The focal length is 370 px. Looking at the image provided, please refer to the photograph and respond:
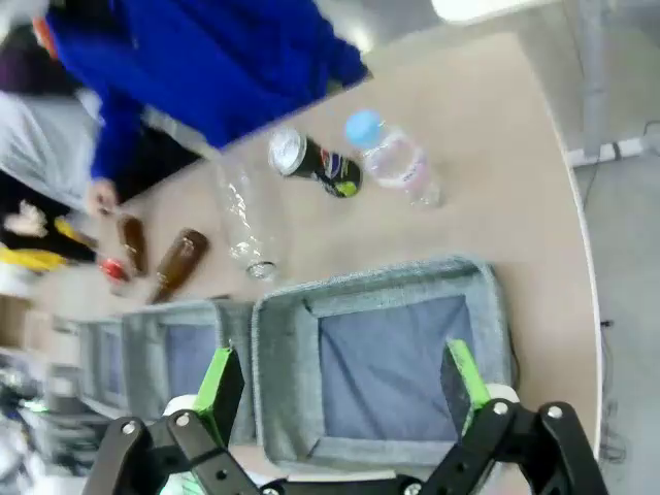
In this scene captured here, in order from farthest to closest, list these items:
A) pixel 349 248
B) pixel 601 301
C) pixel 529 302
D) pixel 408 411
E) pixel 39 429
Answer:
pixel 39 429 → pixel 601 301 → pixel 349 248 → pixel 408 411 → pixel 529 302

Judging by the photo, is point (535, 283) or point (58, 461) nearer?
point (535, 283)

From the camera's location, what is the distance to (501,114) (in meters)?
0.411

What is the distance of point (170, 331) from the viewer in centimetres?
69.1

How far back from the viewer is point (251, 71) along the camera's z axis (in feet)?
2.062

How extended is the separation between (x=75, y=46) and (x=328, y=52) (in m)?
0.491

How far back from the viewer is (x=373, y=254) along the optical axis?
1.566ft

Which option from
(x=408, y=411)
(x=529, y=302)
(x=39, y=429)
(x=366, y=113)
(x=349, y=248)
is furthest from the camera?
(x=39, y=429)

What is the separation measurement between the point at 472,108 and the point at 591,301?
0.910ft

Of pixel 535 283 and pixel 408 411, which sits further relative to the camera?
pixel 408 411

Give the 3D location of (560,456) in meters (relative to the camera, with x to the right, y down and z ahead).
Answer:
(0.058, 0.051, 0.072)

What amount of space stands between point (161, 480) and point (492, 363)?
35.0 centimetres

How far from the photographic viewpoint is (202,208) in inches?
28.22

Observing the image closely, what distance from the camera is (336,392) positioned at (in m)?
0.462

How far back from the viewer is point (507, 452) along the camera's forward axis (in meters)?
0.090

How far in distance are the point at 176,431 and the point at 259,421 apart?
0.366m

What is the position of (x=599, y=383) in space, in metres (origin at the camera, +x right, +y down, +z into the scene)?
(0.276, 0.131, 0.298)

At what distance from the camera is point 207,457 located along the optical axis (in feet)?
0.276

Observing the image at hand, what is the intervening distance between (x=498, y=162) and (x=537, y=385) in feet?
0.841

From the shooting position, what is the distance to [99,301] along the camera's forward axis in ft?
3.118

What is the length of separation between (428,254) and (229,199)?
395mm

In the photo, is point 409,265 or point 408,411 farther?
point 408,411

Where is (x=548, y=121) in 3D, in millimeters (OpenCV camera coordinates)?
(259, -159, 375)
